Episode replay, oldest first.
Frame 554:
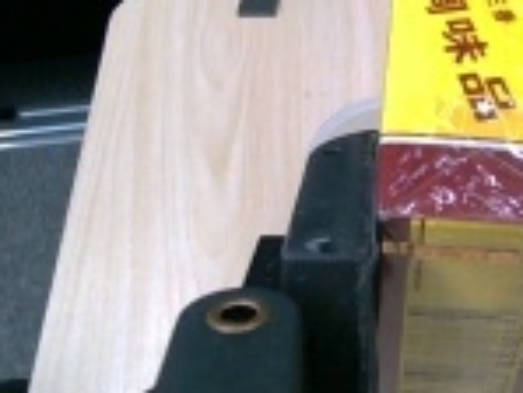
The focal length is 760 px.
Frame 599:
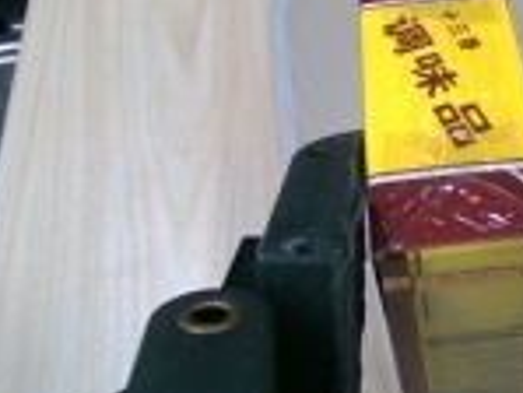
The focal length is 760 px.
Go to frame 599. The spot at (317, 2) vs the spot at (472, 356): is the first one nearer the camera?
no
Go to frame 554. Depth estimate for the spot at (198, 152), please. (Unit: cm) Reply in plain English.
Measured from the camera, the spot at (198, 152) is 36.8 cm away.
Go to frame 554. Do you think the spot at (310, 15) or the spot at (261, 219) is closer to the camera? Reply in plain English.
Comparing how far the spot at (310, 15) and the spot at (261, 219) are from the camera, the nearer is the spot at (261, 219).
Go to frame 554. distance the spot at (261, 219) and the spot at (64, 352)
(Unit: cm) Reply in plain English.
Between the spot at (261, 219) and the spot at (64, 352), the distance is 9.3 cm.
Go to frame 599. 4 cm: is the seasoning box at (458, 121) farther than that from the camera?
yes
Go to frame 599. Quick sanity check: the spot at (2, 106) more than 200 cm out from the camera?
no
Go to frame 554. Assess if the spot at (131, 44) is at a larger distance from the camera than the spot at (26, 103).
no
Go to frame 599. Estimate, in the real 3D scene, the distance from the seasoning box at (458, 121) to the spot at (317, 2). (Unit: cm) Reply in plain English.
The Euclidean distance from the seasoning box at (458, 121) to the spot at (317, 2) measures 9.2 cm.
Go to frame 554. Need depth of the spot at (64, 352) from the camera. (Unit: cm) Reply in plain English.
The distance from the camera to the spot at (64, 352) is 31.8 cm.
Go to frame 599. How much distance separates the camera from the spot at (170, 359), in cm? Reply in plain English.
Along the camera's viewing axis, the spot at (170, 359) is 6.7 cm out.
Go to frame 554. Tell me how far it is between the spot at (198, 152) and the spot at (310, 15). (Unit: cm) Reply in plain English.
Straight-line distance, the spot at (198, 152) to the spot at (310, 15): 10.6 cm.
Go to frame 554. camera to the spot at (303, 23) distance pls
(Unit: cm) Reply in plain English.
Along the camera's viewing axis, the spot at (303, 23) is 40.9 cm out.
